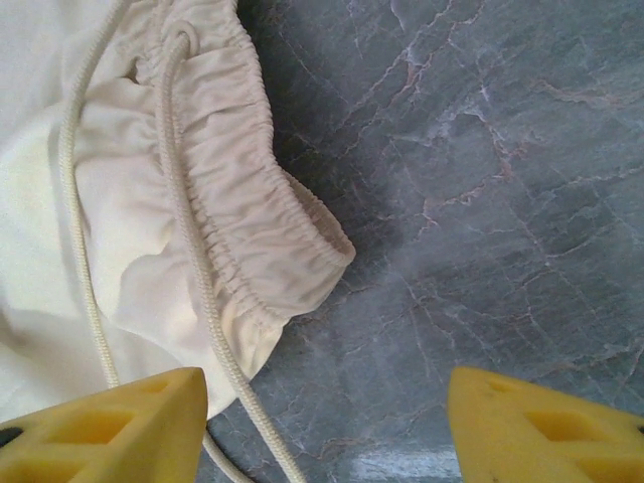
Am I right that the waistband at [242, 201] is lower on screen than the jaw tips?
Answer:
no
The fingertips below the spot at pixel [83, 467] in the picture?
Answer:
no
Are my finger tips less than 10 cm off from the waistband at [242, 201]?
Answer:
yes
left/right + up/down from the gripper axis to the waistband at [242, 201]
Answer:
left 2.9 cm, up 2.5 cm
